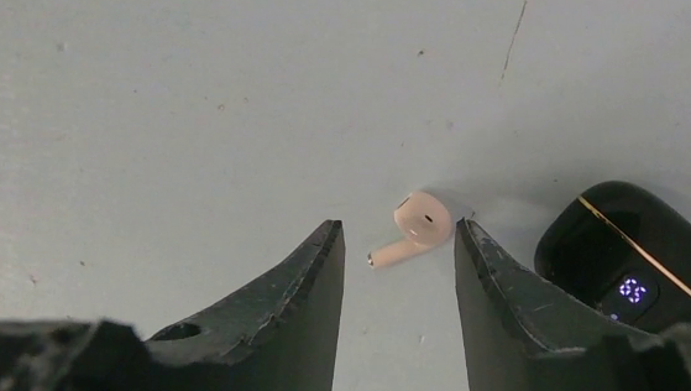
(1) depth check: the point at [581, 262] vs the point at [173, 109], which is farther
[A] the point at [173, 109] [B] the point at [581, 262]
Solution: [A] the point at [173, 109]
(2) distance from camera to the point at [160, 245]?
[A] 7.4 inches [B] 4.5 inches
Solution: [A] 7.4 inches
(3) From where this photo was taken, how far away is the point at [231, 251]?
[A] 15.1 inches [B] 7.3 inches [C] 3.5 inches
Solution: [B] 7.3 inches
(4) Could you estimate how far the point at [668, 314] is from the camera?
[A] 14.9 inches [B] 3.6 inches [C] 9.2 inches [D] 5.7 inches
Solution: [D] 5.7 inches
(5) Please determine how far apart the black charging case at [631, 257] and the point at [231, 251] are.
[A] 4.9 inches [B] 18.0 inches [C] 2.6 inches [D] 9.4 inches
Solution: [A] 4.9 inches
